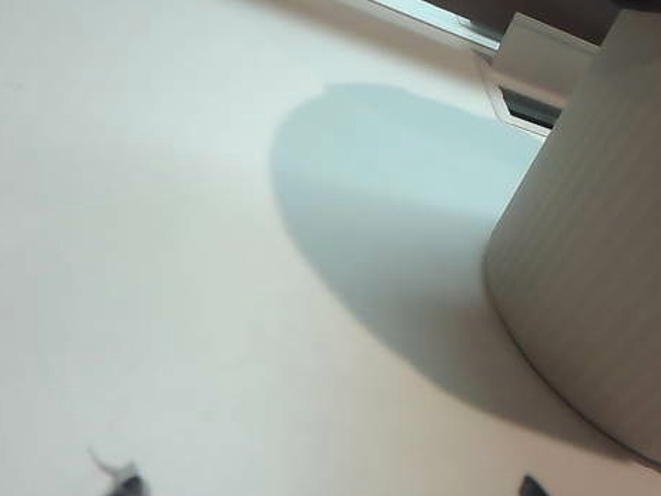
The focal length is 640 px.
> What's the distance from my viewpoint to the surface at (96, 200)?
approx. 30 centimeters
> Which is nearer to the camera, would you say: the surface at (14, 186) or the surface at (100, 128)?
the surface at (14, 186)
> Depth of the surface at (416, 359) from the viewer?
approx. 29 centimeters
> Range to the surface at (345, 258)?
approx. 32 centimeters
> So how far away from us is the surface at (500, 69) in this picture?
approx. 60 centimeters
